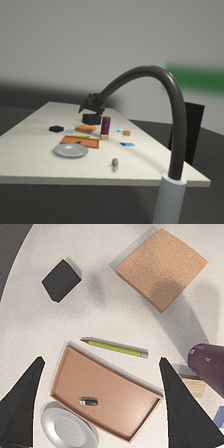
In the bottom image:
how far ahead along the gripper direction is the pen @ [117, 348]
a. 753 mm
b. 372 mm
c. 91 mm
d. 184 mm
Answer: c
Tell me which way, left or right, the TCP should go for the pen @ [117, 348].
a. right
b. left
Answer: a
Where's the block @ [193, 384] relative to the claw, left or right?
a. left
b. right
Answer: b
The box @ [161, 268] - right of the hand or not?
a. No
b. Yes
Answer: b
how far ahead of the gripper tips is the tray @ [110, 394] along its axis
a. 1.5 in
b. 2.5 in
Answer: a
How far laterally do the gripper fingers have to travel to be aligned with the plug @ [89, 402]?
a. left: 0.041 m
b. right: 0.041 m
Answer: a
